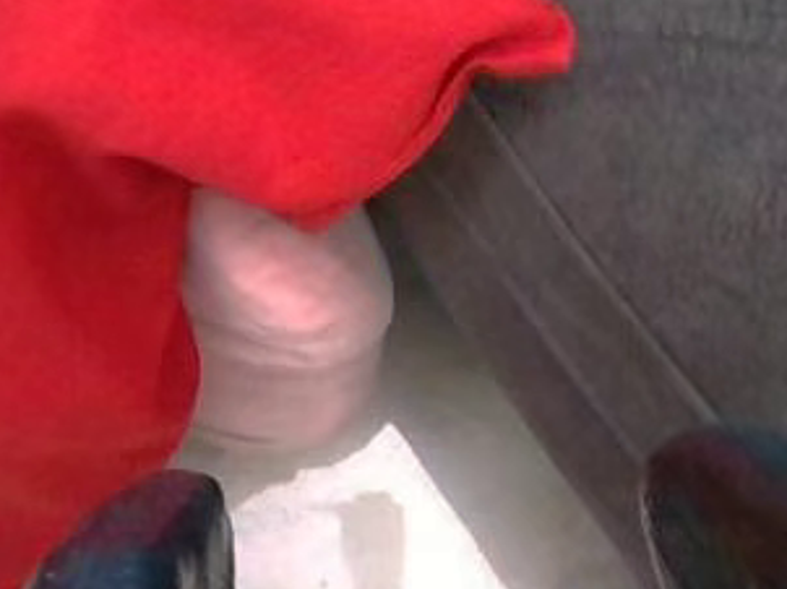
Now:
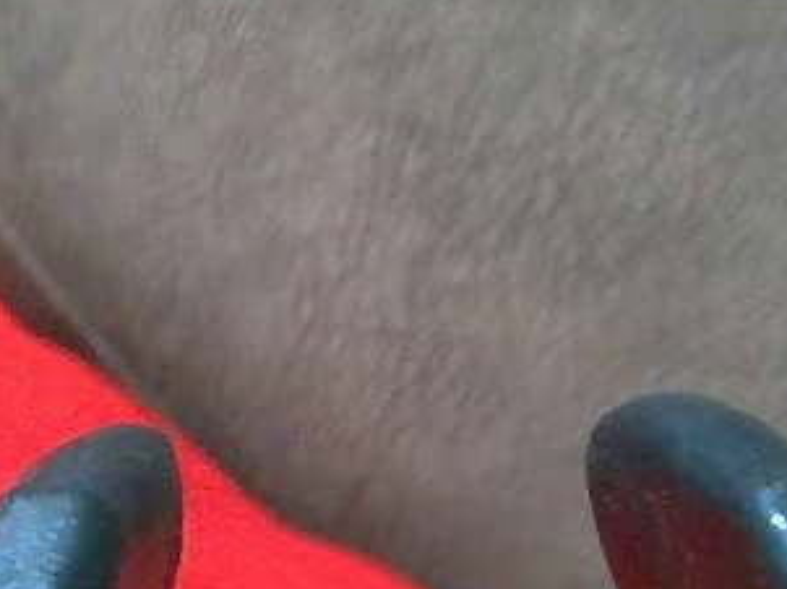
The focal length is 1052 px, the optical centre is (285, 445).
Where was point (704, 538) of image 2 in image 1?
on the gripper
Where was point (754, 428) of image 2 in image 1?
on the gripper
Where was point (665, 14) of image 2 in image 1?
out of view
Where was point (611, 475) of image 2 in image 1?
on the gripper
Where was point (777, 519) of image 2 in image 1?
on the gripper
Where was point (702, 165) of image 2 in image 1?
out of view
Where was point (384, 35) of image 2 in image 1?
out of view
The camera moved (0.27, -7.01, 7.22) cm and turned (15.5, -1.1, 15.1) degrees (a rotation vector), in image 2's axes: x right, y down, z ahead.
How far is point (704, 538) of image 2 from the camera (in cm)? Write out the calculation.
Match in image 1: it moves with the camera, so can't triangulate
Estimated depth ≈ 7.8 cm
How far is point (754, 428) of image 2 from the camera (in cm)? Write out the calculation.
Match in image 1: it moves with the camera, so can't triangulate
Estimated depth ≈ 8.4 cm
